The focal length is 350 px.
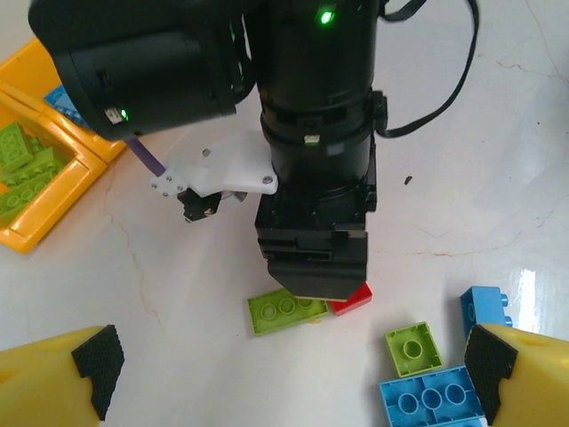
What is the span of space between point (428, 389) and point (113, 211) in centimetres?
34.0

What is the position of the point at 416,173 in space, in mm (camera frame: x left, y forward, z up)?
(-127, 338, 38)

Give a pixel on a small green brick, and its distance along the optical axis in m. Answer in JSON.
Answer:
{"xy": [414, 345], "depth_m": 0.253}

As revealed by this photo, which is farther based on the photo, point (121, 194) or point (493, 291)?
point (121, 194)

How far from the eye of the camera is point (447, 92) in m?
0.376

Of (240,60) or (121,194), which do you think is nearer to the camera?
(240,60)

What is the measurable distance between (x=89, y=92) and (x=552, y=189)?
359mm

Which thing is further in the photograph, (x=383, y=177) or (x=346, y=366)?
(x=383, y=177)

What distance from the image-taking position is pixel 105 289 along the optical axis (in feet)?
1.104

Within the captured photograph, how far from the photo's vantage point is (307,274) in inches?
8.22

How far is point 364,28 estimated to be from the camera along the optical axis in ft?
0.436

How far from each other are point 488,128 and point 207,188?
295 millimetres

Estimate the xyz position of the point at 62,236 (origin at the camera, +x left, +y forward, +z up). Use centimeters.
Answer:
(24.0, 37.5, -2.5)

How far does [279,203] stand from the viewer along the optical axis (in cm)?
19.6

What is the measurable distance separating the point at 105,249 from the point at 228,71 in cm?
29.0

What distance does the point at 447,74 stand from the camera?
1.274ft

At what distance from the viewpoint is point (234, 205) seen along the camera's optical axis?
0.355 m

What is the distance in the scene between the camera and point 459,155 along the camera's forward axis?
0.339m

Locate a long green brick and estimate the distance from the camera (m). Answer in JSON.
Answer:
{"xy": [285, 309], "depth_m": 0.291}
